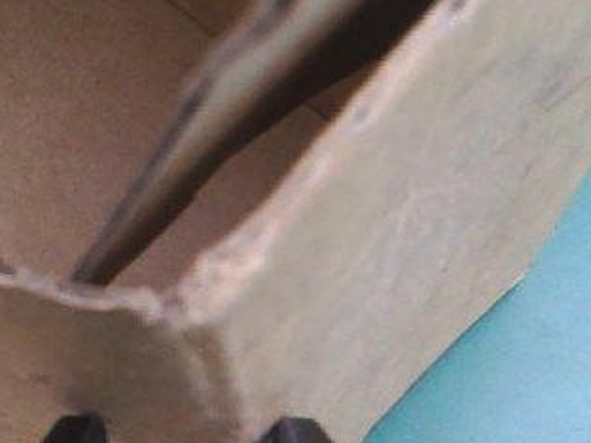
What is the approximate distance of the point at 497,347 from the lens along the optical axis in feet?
0.87

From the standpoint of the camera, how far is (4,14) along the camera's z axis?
29.4 centimetres

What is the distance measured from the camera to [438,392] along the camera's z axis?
10.27 inches

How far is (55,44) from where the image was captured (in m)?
0.29

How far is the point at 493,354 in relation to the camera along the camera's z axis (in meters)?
0.26

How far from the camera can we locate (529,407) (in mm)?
258
